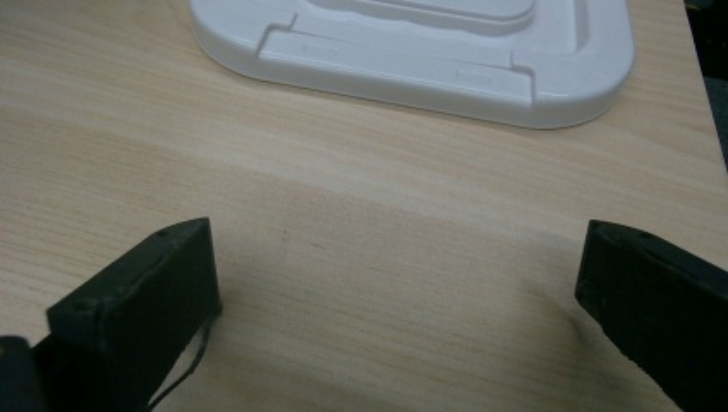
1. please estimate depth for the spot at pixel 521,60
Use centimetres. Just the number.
12.9
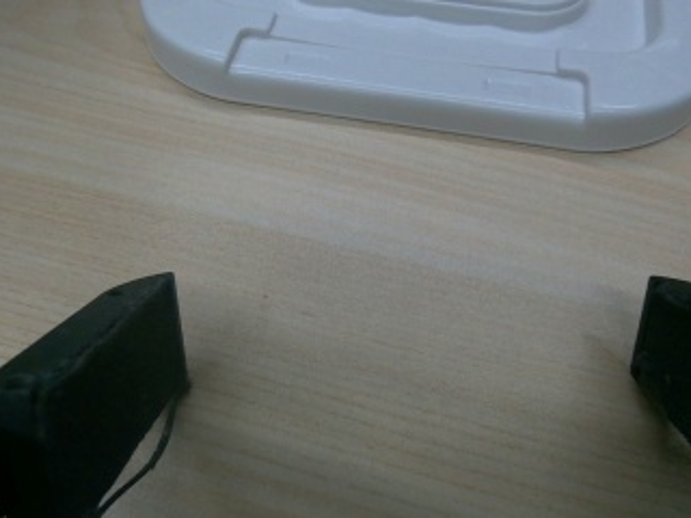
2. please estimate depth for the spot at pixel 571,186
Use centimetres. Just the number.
11.6
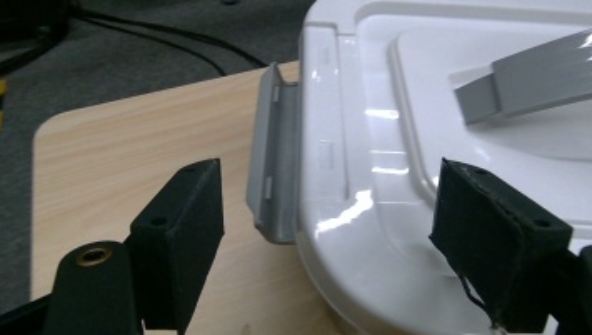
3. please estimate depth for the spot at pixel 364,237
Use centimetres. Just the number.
10.1
